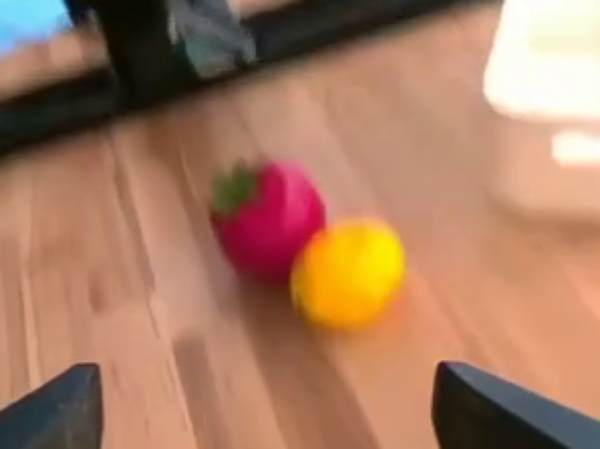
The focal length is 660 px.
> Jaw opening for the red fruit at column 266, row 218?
0.064 metres.
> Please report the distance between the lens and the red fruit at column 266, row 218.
0.357 metres.
